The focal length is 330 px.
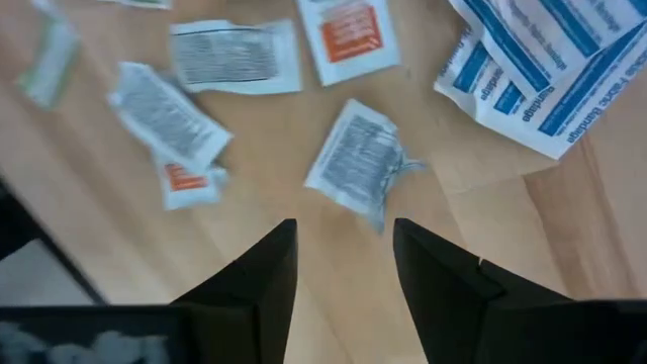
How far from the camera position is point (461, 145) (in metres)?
0.13

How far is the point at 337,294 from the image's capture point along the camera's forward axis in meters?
0.19

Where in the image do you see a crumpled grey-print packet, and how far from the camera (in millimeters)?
(359, 162), 148 millimeters

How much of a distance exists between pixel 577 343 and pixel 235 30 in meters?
0.14

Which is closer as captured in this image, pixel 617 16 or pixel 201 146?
pixel 617 16

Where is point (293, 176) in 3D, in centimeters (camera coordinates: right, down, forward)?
(-1.4, -0.2, 16.2)

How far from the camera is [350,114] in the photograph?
0.14 metres

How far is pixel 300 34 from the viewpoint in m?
0.13

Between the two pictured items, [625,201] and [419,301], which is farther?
[625,201]

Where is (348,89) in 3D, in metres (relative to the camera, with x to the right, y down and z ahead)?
(0.011, -0.037, 0.135)

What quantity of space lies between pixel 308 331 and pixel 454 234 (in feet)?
0.39

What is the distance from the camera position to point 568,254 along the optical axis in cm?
14.0

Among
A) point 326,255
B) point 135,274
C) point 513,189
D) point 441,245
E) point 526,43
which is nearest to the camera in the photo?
point 441,245

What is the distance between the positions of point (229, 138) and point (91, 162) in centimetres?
10.4

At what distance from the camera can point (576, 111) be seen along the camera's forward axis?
114mm

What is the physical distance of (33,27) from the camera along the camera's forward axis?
168 mm

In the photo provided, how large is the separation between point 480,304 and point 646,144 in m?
0.11

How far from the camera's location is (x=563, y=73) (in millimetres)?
109
